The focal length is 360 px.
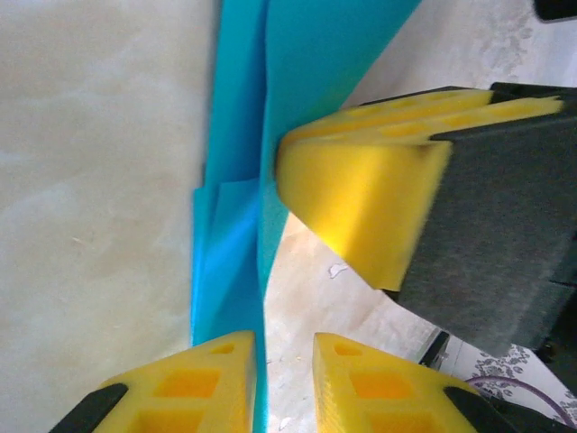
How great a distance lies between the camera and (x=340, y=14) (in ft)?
0.327

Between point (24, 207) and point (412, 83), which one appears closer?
point (24, 207)

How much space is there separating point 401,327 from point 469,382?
517 mm

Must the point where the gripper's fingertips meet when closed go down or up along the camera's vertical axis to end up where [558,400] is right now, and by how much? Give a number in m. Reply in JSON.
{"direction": "down", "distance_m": 0.258}

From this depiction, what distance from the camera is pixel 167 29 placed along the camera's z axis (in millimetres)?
68

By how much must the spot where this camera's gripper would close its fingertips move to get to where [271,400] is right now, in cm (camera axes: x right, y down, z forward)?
(-0.5, 4.3, 5.7)

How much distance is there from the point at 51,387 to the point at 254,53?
85 mm

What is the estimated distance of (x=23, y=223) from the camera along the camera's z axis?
2.35 inches

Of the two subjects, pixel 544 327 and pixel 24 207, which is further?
pixel 544 327

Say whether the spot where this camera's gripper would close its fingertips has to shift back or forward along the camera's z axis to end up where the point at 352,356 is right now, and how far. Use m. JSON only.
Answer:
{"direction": "back", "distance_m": 0.019}

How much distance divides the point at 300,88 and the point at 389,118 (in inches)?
1.02

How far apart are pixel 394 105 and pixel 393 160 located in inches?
1.90

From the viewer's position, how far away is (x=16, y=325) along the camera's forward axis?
64mm

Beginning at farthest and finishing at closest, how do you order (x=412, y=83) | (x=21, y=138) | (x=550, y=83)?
1. (x=550, y=83)
2. (x=412, y=83)
3. (x=21, y=138)

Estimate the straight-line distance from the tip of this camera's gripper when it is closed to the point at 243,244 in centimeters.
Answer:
3.0

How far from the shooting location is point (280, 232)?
114 millimetres

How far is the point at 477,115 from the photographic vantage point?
8.2cm

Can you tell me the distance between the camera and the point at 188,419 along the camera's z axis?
58 millimetres

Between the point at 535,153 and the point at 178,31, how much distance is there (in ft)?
0.237

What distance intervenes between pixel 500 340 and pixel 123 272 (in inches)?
3.48

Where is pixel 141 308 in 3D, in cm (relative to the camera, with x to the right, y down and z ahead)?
(-3.4, 2.1, 8.4)

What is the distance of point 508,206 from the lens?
0.069 metres

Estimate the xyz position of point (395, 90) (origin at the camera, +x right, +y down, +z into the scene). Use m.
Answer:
(0.047, -0.054, 0.148)

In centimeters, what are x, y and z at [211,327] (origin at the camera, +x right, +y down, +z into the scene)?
(-2.0, 3.1, 10.1)

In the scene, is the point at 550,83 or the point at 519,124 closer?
the point at 519,124

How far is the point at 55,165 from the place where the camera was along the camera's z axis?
0.061 metres

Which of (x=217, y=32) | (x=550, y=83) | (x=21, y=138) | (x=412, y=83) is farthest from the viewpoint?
(x=550, y=83)
